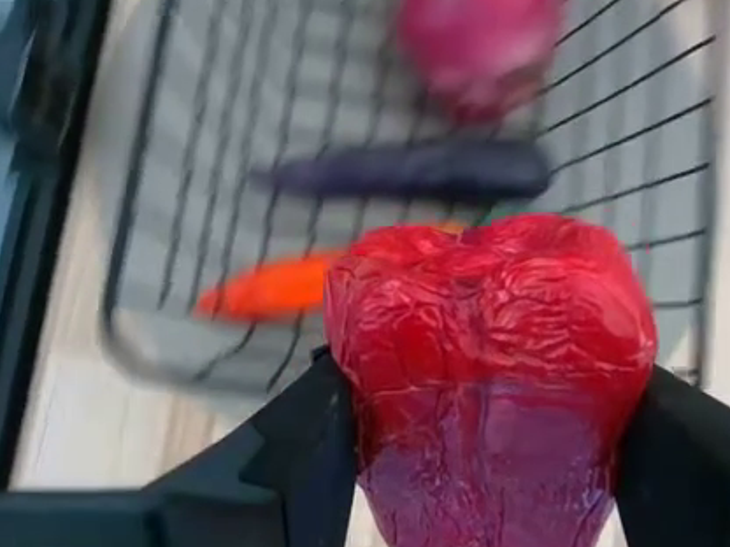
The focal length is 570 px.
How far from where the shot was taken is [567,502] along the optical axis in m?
0.090

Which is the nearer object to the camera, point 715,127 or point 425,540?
point 425,540

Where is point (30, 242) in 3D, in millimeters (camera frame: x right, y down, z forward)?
(-176, -16, 311)

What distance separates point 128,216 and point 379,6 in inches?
7.69

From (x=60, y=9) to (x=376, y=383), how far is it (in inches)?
13.00

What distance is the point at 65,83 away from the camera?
30.7 centimetres

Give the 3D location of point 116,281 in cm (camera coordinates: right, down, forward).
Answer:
(-13.3, 0.5, 31.6)

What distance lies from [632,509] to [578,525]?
0.013 m

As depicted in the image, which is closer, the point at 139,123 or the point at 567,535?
the point at 567,535

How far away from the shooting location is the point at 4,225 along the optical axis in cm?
31.4

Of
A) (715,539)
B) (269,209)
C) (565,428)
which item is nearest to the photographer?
(715,539)

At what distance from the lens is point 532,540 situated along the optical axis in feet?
0.310

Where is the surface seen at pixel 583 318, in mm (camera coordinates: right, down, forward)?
(31, 6, 78)

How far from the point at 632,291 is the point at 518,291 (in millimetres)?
18

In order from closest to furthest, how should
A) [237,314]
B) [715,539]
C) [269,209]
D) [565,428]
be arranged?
[715,539] < [565,428] < [237,314] < [269,209]

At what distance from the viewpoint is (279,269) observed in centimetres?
29.2

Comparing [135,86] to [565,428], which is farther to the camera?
[135,86]

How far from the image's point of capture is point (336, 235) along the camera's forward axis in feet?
1.076

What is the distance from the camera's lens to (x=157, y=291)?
1.035 feet

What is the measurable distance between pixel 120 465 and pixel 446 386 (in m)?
0.270

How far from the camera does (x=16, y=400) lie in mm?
304

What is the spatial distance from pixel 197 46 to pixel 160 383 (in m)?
0.195

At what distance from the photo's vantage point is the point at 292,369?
314mm
